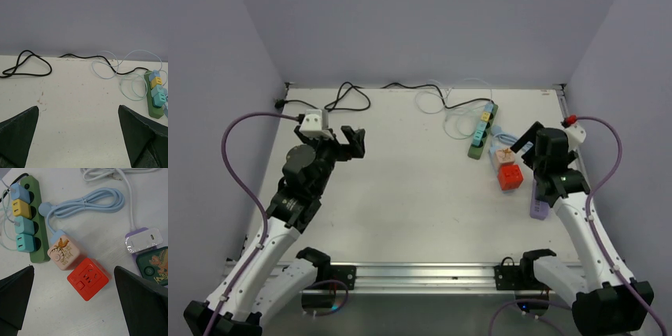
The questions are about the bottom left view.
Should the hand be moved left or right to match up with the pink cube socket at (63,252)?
Easy: left.
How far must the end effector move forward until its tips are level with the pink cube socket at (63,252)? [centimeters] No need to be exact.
About 9 cm along the axis.
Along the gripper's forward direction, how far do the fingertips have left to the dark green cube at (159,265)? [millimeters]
Estimated 40 mm.
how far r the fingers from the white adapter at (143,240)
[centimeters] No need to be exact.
Roughly 14 cm.
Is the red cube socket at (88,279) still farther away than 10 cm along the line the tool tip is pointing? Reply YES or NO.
NO
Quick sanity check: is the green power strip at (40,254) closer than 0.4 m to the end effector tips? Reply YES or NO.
YES
